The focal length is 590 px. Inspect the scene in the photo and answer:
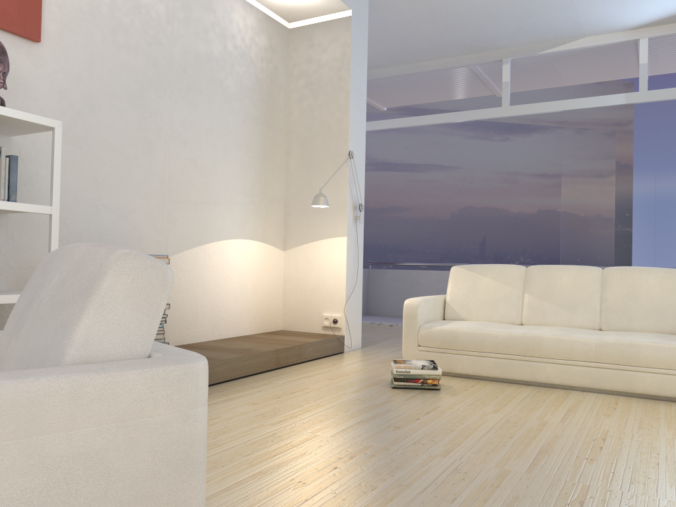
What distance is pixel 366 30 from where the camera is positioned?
5.80 meters

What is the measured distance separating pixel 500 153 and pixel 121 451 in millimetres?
12365

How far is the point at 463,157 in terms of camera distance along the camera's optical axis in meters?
12.5

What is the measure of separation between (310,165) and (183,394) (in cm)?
451

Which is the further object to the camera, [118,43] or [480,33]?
[480,33]

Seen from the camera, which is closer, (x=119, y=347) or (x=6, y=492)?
(x=6, y=492)

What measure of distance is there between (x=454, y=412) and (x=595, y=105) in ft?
16.5

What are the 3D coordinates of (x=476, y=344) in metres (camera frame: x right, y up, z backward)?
(1.01, -0.66, -4.28)

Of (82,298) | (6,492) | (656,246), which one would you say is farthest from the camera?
(656,246)

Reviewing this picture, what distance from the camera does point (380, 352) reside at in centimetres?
553

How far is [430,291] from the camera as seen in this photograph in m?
8.96

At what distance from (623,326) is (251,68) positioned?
12.5ft

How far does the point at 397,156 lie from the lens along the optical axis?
482 inches

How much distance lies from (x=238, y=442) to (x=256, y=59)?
3838mm

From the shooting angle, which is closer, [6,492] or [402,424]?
[6,492]

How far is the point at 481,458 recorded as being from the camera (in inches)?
98.8

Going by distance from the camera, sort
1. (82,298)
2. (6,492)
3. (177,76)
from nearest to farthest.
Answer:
(6,492) < (82,298) < (177,76)

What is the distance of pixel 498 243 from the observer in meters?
12.6

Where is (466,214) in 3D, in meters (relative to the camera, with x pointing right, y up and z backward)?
(2.74, 0.82, -12.50)

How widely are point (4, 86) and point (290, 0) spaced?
300 cm

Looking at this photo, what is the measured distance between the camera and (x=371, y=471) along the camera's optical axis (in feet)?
7.60

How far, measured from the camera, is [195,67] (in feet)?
15.5

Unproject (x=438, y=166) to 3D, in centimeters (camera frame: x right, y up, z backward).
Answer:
(213, 185, -1240)
